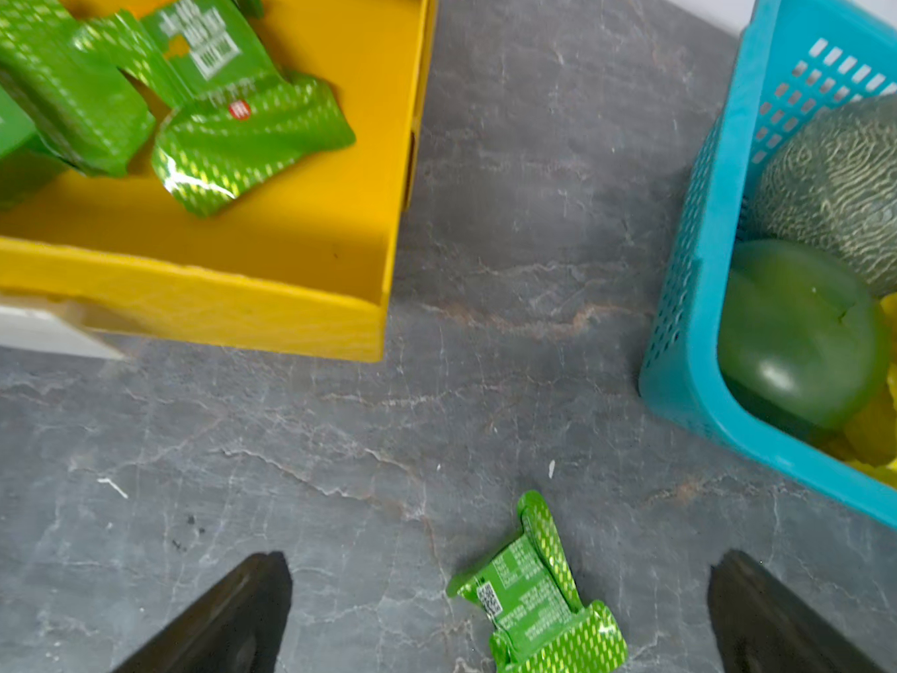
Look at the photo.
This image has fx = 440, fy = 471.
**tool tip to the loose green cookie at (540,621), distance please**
142 millimeters.

